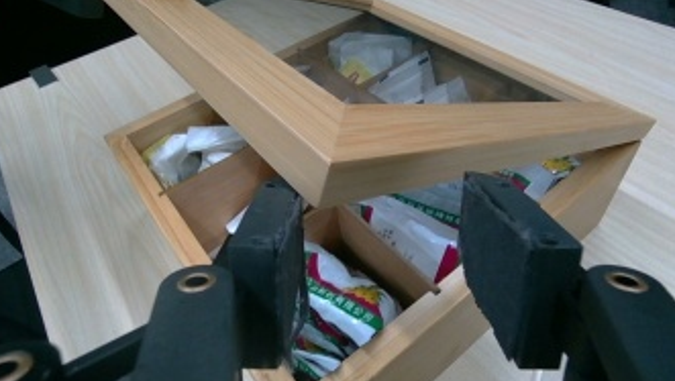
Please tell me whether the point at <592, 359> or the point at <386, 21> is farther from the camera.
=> the point at <386, 21>
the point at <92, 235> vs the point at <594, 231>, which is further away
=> the point at <92, 235>
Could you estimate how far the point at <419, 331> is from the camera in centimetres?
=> 17.9 cm
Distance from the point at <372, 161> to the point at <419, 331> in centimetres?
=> 11.6 cm
